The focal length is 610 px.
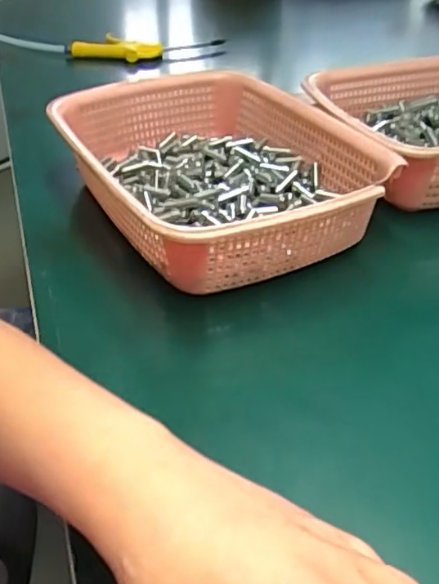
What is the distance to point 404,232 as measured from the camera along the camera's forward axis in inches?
20.34

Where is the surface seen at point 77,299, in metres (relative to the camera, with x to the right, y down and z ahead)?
(-0.107, 0.005, 0.455)

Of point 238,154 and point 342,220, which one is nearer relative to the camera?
point 342,220

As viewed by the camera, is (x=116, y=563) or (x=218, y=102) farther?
(x=218, y=102)

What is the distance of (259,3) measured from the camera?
1.291m

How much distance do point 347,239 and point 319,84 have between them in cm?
23.1

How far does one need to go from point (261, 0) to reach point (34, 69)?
565 millimetres

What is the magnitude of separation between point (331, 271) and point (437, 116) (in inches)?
8.59

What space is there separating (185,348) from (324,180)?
21.7 cm

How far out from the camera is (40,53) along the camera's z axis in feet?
3.179

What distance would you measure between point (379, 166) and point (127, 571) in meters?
0.356

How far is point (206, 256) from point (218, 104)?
0.914 feet

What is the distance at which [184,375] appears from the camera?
408mm

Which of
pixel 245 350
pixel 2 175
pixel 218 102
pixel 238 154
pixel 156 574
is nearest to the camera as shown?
pixel 156 574

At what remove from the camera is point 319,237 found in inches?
17.46

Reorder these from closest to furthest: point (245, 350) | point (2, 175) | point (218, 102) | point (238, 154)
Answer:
point (245, 350)
point (238, 154)
point (218, 102)
point (2, 175)

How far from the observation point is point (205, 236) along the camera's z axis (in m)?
0.378

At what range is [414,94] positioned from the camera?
26.40 inches

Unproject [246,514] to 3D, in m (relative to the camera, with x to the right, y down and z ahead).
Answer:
(0.010, 0.083, 0.233)

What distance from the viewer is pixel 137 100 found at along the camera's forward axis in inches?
23.53

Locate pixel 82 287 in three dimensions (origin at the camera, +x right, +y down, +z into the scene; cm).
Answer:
(-10.5, -0.4, 46.4)

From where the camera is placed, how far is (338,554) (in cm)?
22.8
